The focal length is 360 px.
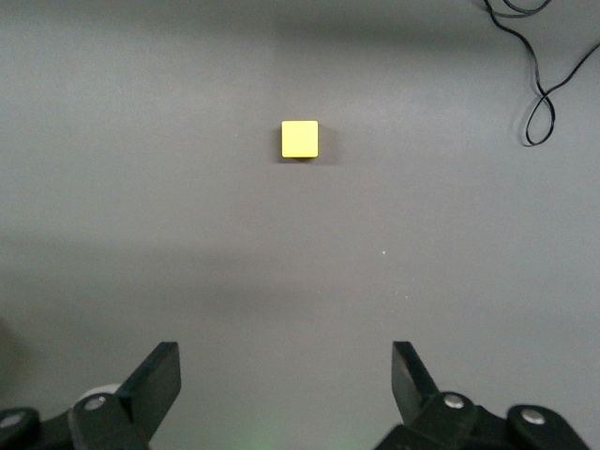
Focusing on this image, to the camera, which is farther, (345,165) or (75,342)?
(75,342)

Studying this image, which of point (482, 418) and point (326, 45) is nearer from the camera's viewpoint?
point (482, 418)

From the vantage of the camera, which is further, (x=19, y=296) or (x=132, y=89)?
(x=19, y=296)

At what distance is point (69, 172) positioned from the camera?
22.98 inches

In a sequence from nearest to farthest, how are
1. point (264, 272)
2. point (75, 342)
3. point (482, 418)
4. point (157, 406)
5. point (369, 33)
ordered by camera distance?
point (482, 418) < point (157, 406) < point (369, 33) < point (264, 272) < point (75, 342)

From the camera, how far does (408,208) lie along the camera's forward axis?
1.879ft

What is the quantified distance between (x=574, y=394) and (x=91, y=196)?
88.7cm

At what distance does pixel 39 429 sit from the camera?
10.0cm

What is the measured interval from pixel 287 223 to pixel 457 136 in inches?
11.53

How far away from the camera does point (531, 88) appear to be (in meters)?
0.53

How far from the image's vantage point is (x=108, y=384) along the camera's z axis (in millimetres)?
659

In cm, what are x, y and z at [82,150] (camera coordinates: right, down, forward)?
(-35.1, -12.2, 57.6)

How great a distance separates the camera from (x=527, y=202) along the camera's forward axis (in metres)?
0.56

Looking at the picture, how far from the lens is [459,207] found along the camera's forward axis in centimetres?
56.9

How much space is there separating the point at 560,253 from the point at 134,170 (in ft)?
2.28

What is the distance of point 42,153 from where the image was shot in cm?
58.0

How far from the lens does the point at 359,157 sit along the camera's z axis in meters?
0.56

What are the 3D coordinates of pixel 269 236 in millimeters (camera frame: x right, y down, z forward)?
(-54, 17, 591)

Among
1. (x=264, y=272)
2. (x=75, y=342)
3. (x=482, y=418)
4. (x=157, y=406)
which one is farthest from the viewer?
(x=75, y=342)

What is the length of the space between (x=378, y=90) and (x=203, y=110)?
10.46 inches

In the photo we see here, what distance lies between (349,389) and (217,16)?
64.3 cm

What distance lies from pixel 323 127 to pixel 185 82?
0.22 metres

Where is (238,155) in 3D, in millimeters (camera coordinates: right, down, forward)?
(-100, -111, 567)
